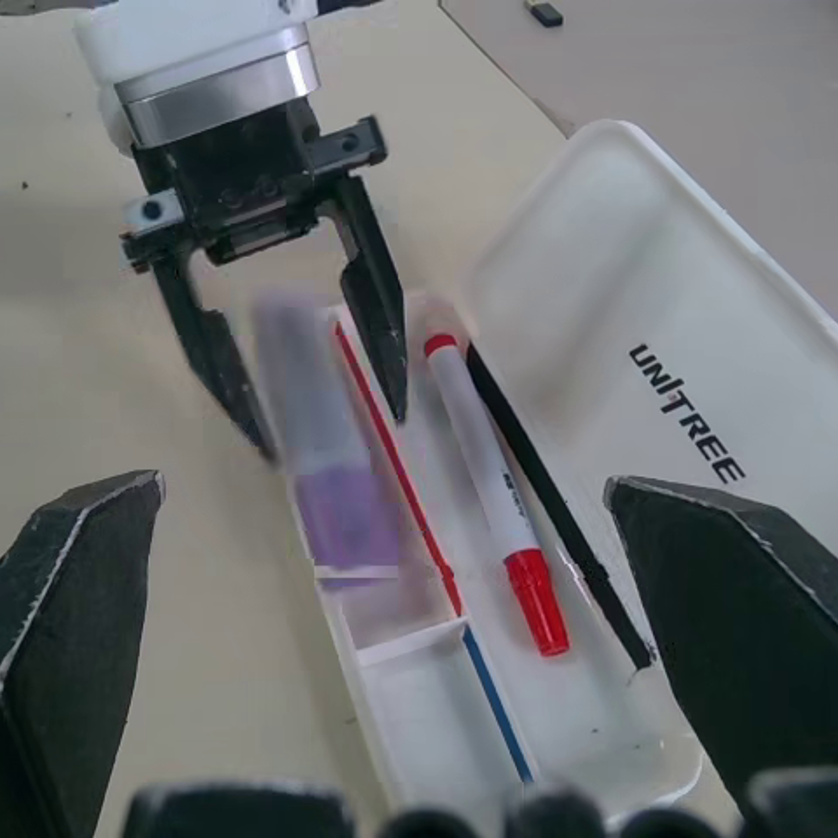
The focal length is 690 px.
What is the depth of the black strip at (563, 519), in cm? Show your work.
Real size ≈ 12.7 cm
Opposite edges: (468, 350), (645, 665)
Apparent size = √((645 - 468)² + (665 - 350)²) = 361 px
Distance from the camera = focal length · real size / apparent size = 690 · 12.7 / 361 = 24.3 cm
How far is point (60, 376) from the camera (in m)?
0.274
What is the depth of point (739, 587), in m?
0.074
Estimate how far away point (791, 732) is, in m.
0.067
